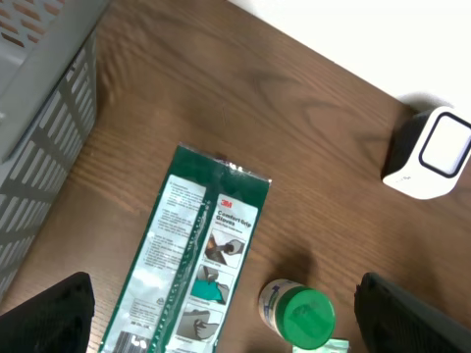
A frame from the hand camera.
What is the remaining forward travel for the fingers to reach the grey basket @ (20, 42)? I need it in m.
0.330 m

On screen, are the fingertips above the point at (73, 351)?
yes

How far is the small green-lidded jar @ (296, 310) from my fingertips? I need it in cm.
30.0 cm

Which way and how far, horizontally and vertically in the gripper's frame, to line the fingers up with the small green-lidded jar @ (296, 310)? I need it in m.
right 0.083 m, down 0.221 m

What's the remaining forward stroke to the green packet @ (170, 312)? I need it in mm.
204 mm

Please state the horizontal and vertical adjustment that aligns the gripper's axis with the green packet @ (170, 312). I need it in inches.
left 2.6 in, down 9.7 in

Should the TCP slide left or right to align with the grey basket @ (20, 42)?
left

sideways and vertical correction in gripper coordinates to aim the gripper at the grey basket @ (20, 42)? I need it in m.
left 0.239 m, up 0.051 m

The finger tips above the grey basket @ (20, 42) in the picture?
no

